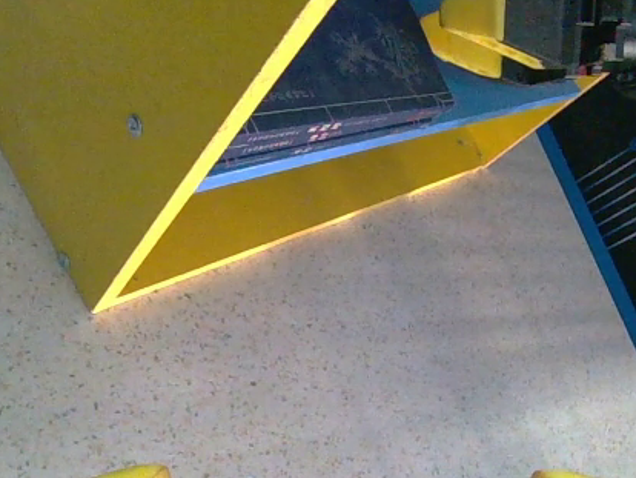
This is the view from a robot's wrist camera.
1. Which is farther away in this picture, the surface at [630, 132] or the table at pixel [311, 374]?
That's the surface at [630, 132].
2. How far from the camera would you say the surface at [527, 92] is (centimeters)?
About 52.6 cm.
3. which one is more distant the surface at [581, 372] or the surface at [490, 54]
Looks like the surface at [581, 372].
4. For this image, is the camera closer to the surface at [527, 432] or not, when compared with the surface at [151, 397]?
no
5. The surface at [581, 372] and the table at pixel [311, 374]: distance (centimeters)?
I'd say 35.2 cm.
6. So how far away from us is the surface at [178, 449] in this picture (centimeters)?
35.2 cm or so.
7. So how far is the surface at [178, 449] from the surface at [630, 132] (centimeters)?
They're about 73.6 cm apart.
